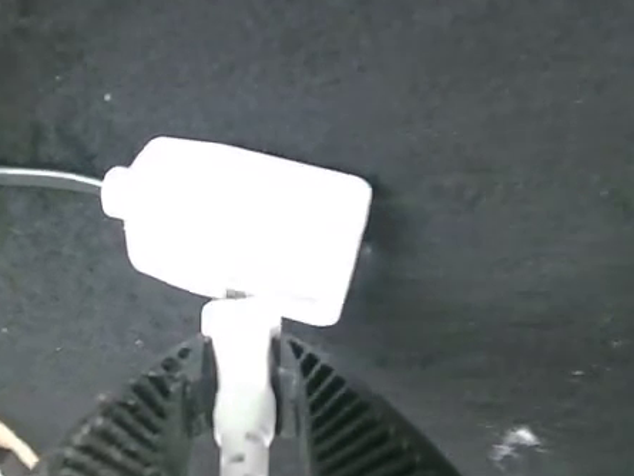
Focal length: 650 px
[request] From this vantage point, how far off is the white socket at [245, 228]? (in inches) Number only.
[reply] 5.5
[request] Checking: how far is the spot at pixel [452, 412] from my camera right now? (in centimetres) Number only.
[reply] 17.0
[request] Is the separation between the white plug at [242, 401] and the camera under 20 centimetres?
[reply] Yes
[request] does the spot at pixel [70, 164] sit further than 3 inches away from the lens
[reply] Yes
